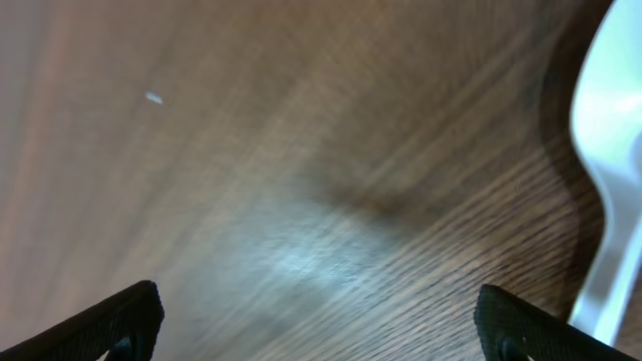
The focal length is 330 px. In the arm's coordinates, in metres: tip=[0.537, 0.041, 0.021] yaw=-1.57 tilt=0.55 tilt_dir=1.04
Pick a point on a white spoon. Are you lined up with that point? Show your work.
White spoon: at (607, 99)
Where the gripper would land: (359, 258)
Offset right in the picture ≈ 0.065 m
Offset up in the picture ≈ 0.057 m
Picture right, in the arm's axes = (cos(yaw), sin(yaw)) = (cos(-1.57), sin(-1.57)) = (0.001, -1.000)
Picture up, in the arm's axes = (-sin(yaw), cos(yaw)) = (1.000, 0.001)
Move = offset right × picture right + offset up × picture up = 0.065 × (0.001, -1.000) + 0.057 × (1.000, 0.001) = (0.057, -0.065) m
New position = tip + move = (0.537, 0.041) + (0.057, -0.065) = (0.594, -0.024) m
Length of the move = √(0.057² + (-0.065)²) = 0.086 m
Lined up (within 0.02 m)? 0.086 ≥ 0.02, so no
